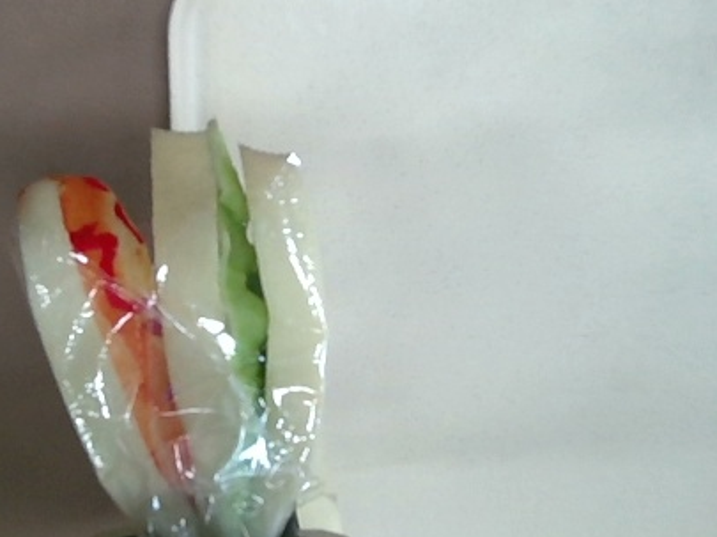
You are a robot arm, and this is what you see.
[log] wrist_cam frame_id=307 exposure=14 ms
Camera distance of the sandwich at (179, 325)? A rough figure will do. Write numbers in words.
Answer: Twelve centimetres.
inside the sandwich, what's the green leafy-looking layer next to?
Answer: it's next to the pale bread-like slices, tucked between two of them.
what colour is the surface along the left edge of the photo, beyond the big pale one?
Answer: it's a greyish brown.
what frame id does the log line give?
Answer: 307
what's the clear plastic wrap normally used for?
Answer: covering food to keep it fresh
